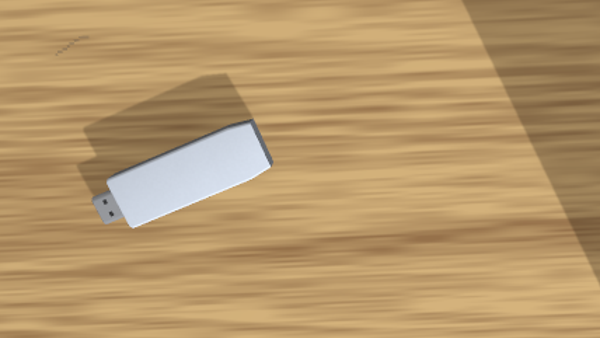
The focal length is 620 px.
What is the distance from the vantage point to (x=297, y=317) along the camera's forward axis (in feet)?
0.591

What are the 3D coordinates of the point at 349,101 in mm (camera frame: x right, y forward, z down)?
(13, 162, -18)

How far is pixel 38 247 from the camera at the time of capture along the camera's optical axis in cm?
18.0

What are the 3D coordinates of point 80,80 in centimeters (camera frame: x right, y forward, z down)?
(-5.7, 16.7, -2.3)

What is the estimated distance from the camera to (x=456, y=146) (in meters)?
0.163

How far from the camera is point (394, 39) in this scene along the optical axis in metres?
0.157

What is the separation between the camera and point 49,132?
0.171 metres

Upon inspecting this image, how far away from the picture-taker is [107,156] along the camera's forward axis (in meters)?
0.172

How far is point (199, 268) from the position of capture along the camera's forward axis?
17.8 centimetres

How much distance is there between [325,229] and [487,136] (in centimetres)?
5.1

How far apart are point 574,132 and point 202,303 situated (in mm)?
113

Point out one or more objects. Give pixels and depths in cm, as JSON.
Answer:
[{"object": "plug", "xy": [184, 174], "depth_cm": 16.4}]

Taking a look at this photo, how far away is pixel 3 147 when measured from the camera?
6.83 inches
